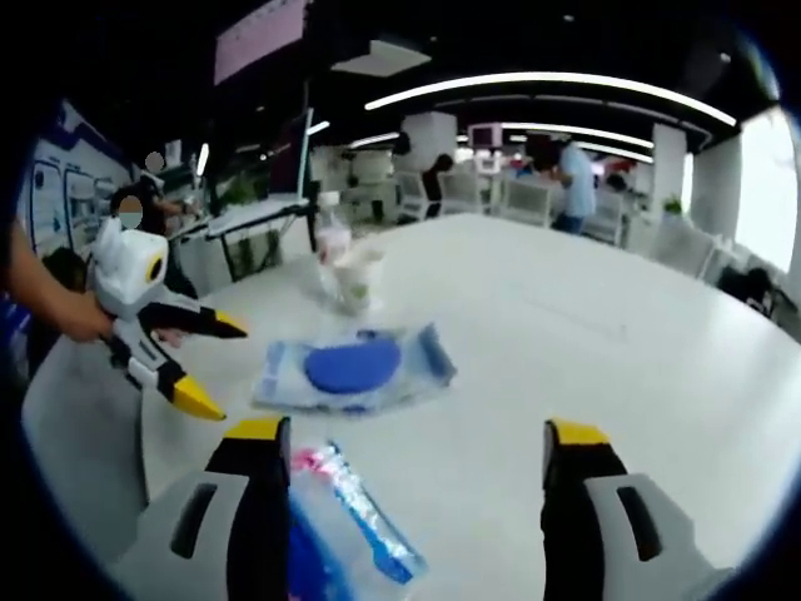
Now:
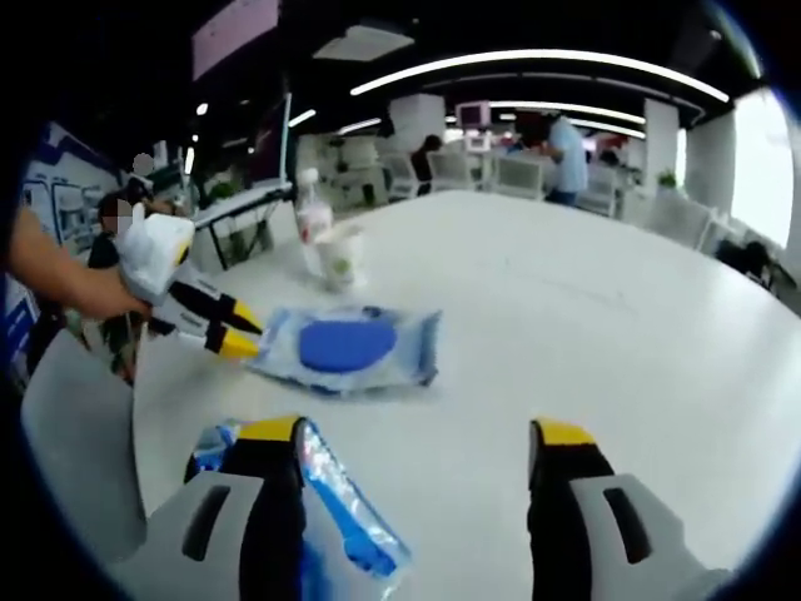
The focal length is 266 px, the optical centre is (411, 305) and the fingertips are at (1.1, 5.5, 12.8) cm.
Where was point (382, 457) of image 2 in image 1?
[398, 474]
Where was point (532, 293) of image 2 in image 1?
[538, 323]
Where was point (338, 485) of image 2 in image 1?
[357, 500]
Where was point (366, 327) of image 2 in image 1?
[377, 349]
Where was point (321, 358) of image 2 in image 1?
[337, 381]
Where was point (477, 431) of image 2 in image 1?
[483, 448]
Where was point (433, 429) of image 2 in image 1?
[443, 446]
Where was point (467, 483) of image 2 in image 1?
[477, 498]
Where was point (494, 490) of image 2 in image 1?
[506, 504]
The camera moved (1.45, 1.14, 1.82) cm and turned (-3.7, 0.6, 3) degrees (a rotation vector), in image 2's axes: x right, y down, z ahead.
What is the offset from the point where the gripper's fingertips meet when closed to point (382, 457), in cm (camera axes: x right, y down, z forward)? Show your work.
Match in image 1: (398, 474)
Lens distortion: too large to triangulate
Estimated depth ~ 16.9 cm
Right of the camera ~ -2.1 cm
Down from the camera ~ 11.0 cm
From the fingertips = (right, down, depth) - fingertips = (-2.1, 11.0, 16.9) - (1.1, 5.5, 12.8) = (-3.2, 5.5, 4.1) cm
If I closed now, would that point be between the fingertips? no
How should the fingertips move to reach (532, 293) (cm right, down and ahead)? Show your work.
Match in image 1: (538, 323)
Lens distortion: small
Without the rotation = (538, 323) rotated by (3.7, -0.6, -3) degrees = (535, 299)
Disparity in y = 299 - 293 = 6 px, too small to triangulate
Estimated depth ~ 33.2 cm
Right of the camera ~ 16.2 cm
Down from the camera ~ -1.5 cm
From the fingertips = (right, down, depth) - fingertips = (16.2, -1.5, 33.2) - (1.1, 5.5, 12.8) = (15.1, -7.0, 20.4) cm
If I closed now, would that point be between the fingertips? no
